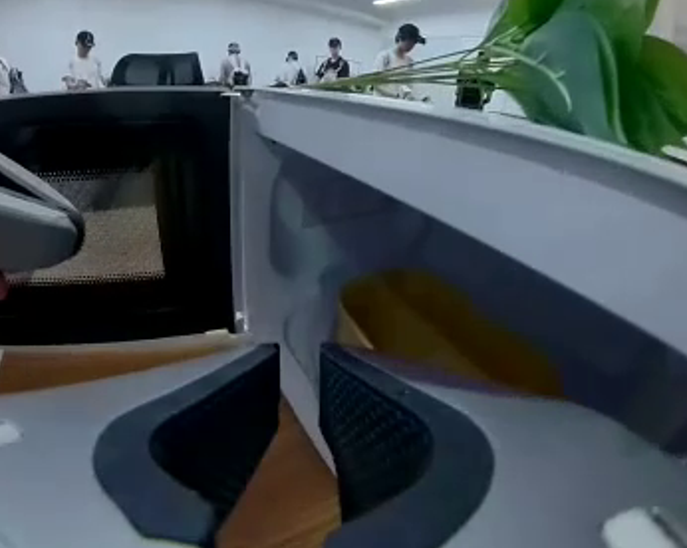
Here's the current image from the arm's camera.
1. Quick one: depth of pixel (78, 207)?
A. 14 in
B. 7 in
B
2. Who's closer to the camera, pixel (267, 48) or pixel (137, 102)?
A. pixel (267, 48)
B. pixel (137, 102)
B
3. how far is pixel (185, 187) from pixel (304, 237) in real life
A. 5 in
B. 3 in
A
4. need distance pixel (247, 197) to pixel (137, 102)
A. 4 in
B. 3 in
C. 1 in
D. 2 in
A
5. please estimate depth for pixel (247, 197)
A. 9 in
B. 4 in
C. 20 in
A
